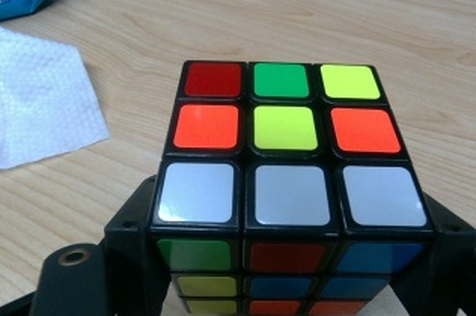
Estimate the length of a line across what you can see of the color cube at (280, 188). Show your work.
Real span ≈ 5.8 cm
Endpoints: (156, 186), (420, 192)
Apparent span = √((420 - 156)² + (192 - 186)²) = 264 px
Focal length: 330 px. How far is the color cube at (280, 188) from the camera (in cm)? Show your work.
Depth = focal length · real span / apparent span = 330 · 5.8 / 264 = 7.2 cm
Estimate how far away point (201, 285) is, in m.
0.083
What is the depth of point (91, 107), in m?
0.177
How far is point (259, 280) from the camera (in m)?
0.080
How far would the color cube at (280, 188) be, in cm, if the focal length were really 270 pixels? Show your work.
Depth = focal length · real span / apparent span = 270 · 5.8 / 264 = 5.9 cm
